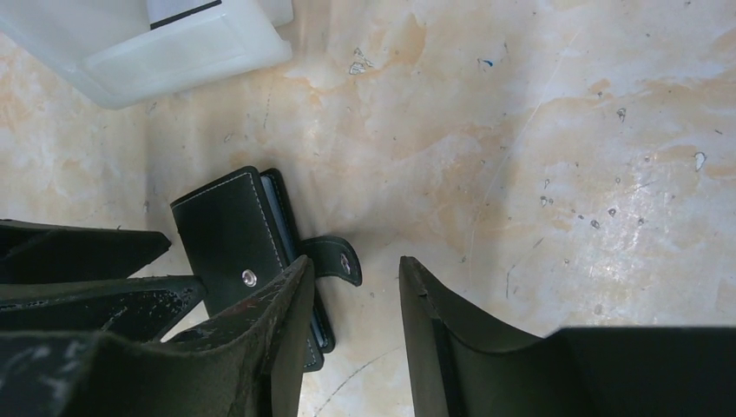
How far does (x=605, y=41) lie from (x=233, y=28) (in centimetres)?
14.3

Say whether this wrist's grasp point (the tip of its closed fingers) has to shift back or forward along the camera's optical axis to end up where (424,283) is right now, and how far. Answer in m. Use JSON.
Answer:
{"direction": "back", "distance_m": 0.038}

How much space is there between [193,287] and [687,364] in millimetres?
189

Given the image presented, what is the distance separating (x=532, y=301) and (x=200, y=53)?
0.18m

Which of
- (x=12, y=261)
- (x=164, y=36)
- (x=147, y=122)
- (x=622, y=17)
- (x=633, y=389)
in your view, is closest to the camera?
(x=633, y=389)

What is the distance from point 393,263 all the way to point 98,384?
15.7 cm

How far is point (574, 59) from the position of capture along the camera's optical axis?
0.14 metres

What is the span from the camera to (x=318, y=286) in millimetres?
204

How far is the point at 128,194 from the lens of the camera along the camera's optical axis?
252 mm

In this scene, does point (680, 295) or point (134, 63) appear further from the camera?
point (134, 63)

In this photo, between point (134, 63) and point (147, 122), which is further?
point (147, 122)

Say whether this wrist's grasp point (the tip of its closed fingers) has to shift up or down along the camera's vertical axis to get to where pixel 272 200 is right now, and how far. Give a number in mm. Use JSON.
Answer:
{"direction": "up", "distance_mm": 26}

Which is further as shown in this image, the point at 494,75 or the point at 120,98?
the point at 120,98

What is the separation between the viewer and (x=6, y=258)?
0.19 meters

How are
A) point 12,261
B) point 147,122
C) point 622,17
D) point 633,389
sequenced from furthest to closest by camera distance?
point 147,122 → point 12,261 → point 622,17 → point 633,389

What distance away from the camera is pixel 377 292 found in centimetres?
19.1

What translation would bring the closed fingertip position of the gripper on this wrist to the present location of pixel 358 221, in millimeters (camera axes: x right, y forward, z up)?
(-1, 39, 15)

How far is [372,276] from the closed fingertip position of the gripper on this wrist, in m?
0.04

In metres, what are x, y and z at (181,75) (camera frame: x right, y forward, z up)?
(-0.088, 0.176, 0.064)

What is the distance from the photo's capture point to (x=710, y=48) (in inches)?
4.97

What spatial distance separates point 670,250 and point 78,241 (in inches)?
11.15

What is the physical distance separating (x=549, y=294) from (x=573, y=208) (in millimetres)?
38

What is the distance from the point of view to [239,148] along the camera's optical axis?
210mm

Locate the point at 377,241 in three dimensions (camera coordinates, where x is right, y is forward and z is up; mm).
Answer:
(4, 186, -15)

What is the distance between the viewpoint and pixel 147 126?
0.23m

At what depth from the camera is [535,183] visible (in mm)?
154

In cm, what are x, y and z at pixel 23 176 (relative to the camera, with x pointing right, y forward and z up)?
(-27.5, 29.7, 2.7)
